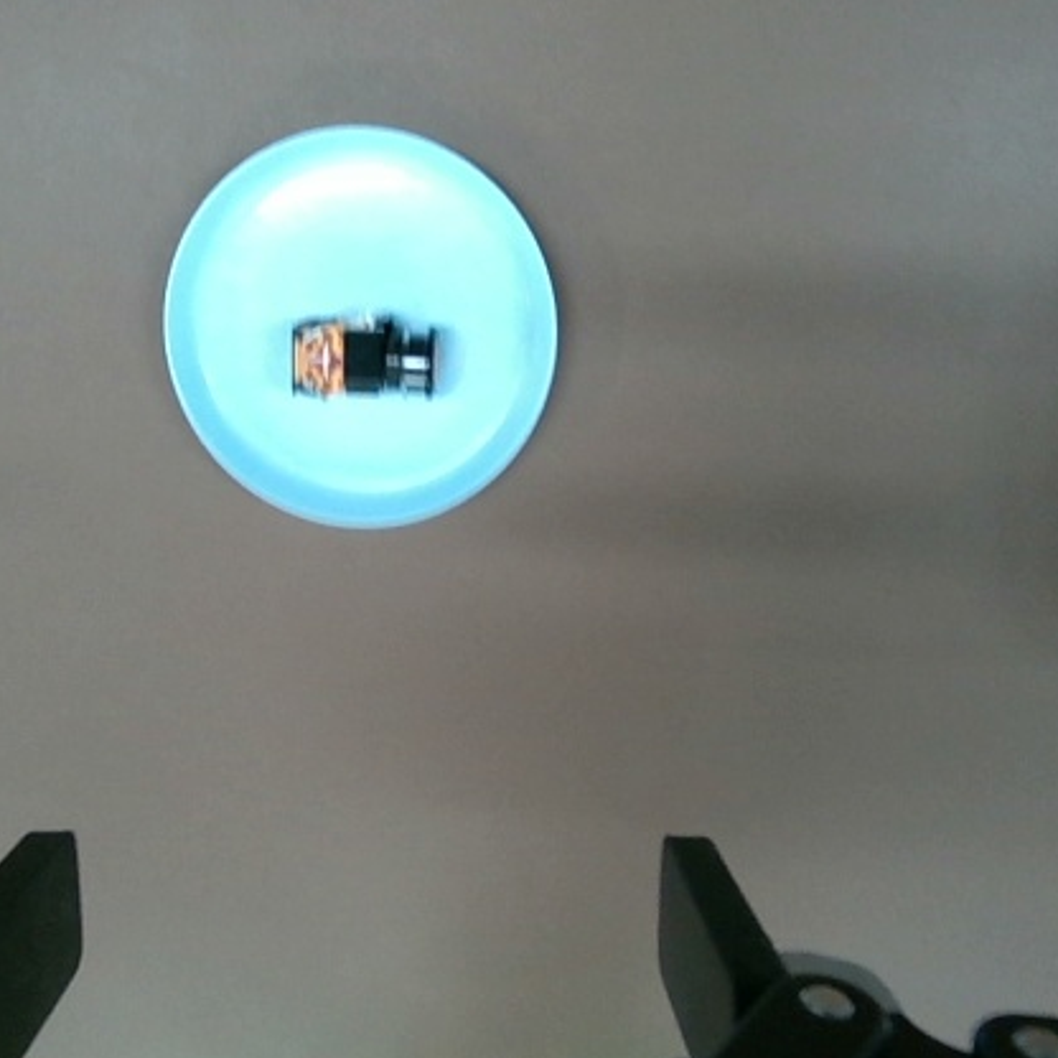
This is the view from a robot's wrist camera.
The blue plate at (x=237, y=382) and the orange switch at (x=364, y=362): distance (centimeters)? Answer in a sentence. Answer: The orange switch at (x=364, y=362) lies at a distance from the blue plate at (x=237, y=382) of about 7.0 centimeters.
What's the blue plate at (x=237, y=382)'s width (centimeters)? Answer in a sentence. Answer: From the image, the width of the blue plate at (x=237, y=382) is estimated at 18.5 centimeters.
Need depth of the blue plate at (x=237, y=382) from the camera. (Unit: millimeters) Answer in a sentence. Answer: The blue plate at (x=237, y=382) is at a depth of 483 millimeters.
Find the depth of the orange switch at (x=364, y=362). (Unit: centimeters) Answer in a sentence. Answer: From where the picture was taken, the orange switch at (x=364, y=362) is about 45.4 centimeters away.
